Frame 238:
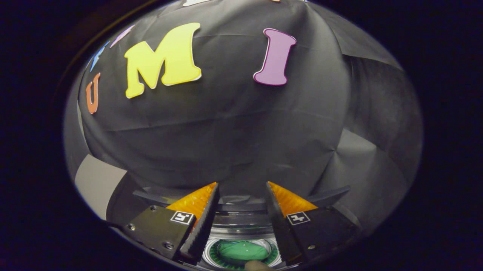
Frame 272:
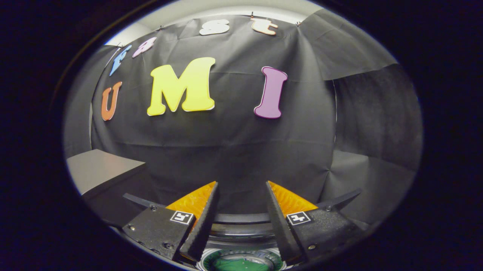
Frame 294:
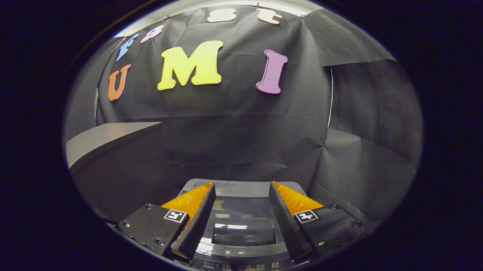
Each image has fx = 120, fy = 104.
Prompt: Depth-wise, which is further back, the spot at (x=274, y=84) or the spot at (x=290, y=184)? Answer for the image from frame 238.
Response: The spot at (x=290, y=184).

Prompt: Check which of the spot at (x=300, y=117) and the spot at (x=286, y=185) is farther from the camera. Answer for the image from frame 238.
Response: The spot at (x=286, y=185).

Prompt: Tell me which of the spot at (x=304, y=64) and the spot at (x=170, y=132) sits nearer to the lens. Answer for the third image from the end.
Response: The spot at (x=304, y=64).

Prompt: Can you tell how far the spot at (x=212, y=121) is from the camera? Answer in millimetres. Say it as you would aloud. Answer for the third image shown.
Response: Six hundred twenty-one millimetres.

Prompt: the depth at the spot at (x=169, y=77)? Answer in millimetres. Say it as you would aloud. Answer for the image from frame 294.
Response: Four hundred seventy-four millimetres.

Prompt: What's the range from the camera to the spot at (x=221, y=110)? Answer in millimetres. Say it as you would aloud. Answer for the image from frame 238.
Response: Four hundred forty-seven millimetres.

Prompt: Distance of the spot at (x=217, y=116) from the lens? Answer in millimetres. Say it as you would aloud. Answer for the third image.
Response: Six hundred twelve millimetres.

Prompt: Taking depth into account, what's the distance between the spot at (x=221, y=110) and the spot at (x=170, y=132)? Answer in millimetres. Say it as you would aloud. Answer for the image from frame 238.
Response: Two hundred fifty-four millimetres.

